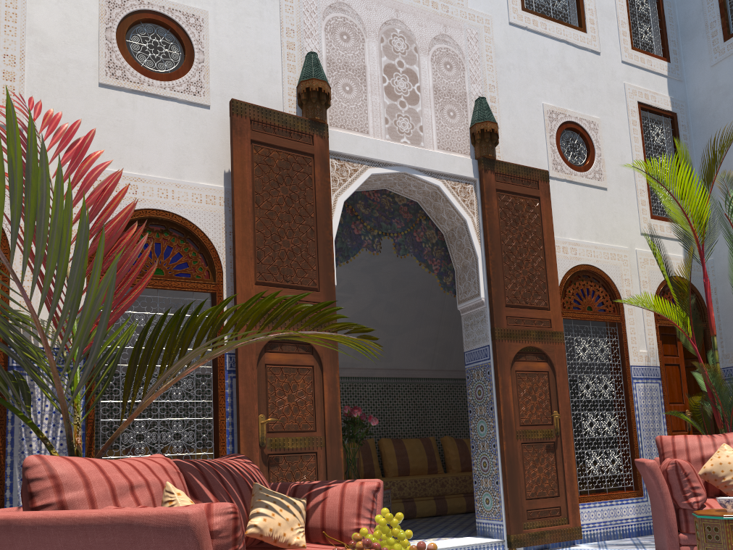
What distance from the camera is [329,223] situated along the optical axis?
362 cm

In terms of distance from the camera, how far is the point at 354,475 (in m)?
4.32

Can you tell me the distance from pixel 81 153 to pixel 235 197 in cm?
97

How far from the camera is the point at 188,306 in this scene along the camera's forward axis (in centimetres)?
242

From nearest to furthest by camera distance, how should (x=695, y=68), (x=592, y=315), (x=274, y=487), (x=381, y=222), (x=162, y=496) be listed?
(x=162, y=496), (x=274, y=487), (x=381, y=222), (x=592, y=315), (x=695, y=68)

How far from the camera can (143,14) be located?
3.54 meters

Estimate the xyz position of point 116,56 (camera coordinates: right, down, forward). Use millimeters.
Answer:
(-1254, -1082, 3397)

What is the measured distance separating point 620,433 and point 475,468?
48.7 inches

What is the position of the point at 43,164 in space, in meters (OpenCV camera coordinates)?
(-0.85, -0.29, 1.74)

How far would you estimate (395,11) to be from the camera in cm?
435

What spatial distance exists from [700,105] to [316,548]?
5.06 meters

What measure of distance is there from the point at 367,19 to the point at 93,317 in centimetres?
293

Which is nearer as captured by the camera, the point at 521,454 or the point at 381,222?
the point at 521,454

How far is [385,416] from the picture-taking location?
609cm

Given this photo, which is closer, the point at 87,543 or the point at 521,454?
the point at 87,543

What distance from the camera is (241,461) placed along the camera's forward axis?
232cm

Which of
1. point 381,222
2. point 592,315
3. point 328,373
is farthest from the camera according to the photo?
point 592,315

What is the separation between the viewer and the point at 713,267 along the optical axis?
5.18m

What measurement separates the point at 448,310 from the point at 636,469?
286cm

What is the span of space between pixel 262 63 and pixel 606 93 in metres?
2.79

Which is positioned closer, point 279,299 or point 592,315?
point 279,299

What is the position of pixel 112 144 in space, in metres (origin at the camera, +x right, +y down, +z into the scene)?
(-1.25, -0.63, 3.26)

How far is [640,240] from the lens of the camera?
492cm
